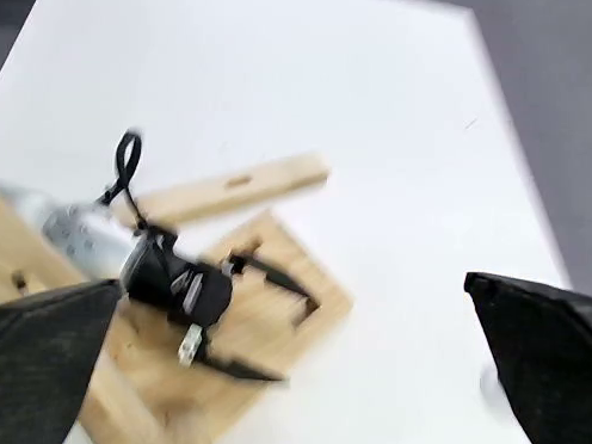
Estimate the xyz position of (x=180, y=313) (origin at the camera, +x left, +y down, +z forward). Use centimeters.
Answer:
(8.0, 6.4, 25.0)

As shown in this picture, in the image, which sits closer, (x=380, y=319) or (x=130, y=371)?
(x=130, y=371)

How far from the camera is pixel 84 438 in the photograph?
27.1 centimetres

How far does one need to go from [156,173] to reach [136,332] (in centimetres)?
18.5

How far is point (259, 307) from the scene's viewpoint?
1.093 feet

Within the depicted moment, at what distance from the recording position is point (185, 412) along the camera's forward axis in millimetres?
271

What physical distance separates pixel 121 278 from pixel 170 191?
0.163 meters

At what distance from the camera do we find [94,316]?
0.283 feet

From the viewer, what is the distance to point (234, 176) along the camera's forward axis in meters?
0.415

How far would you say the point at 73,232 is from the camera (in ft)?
0.796

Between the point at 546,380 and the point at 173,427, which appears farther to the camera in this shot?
the point at 173,427

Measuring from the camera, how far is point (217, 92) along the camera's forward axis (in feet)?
1.590

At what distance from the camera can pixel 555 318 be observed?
6.5 centimetres

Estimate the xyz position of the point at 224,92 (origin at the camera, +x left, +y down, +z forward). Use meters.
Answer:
(0.092, -0.167, 0.487)

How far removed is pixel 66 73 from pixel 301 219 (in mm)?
333

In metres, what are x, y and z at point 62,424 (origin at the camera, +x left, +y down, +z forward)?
(0.049, 0.043, 0.075)

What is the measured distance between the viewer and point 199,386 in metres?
0.291

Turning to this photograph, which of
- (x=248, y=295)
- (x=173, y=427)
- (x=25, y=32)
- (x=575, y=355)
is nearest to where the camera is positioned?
(x=575, y=355)

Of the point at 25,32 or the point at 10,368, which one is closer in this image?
the point at 10,368

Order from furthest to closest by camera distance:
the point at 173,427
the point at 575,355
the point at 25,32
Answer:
the point at 25,32
the point at 173,427
the point at 575,355

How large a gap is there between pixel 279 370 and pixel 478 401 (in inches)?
7.76

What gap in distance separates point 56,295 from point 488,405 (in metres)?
0.386

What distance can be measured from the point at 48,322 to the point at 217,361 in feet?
0.704
